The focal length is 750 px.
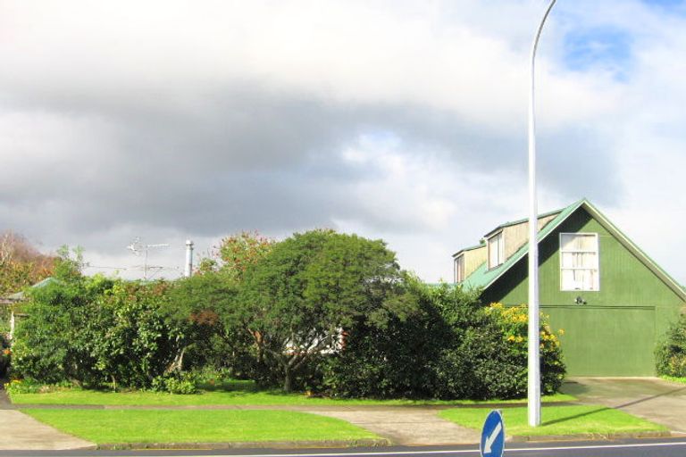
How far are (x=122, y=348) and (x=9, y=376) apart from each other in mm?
4624

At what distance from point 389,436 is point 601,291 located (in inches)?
637

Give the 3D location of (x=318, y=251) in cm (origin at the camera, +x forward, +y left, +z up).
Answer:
(2089, 68, -64)

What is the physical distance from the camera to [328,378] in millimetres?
21875

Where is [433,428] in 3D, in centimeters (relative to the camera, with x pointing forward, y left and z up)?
(1652, -200, -442)

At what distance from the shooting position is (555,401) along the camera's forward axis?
21.6m

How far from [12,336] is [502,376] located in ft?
50.5

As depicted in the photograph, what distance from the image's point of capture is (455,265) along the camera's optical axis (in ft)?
132

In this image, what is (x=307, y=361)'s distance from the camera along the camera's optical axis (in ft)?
75.0

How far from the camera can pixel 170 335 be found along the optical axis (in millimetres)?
22359

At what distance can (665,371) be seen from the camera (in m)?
27.8

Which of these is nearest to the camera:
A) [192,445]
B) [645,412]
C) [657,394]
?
[192,445]

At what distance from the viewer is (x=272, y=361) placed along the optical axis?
77.4 feet

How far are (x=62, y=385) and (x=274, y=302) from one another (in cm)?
759

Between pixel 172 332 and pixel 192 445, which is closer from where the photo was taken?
pixel 192 445

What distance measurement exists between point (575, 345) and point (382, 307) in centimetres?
1105

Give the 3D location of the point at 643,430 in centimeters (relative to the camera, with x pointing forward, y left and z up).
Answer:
(1614, -647, -436)

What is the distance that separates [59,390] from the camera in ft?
73.4

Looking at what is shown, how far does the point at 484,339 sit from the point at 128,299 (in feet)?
35.3

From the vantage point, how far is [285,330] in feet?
68.2

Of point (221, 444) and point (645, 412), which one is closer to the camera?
point (221, 444)

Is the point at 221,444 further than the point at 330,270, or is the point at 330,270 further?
the point at 330,270

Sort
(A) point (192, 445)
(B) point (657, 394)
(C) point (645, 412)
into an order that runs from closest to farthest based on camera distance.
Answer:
(A) point (192, 445), (C) point (645, 412), (B) point (657, 394)
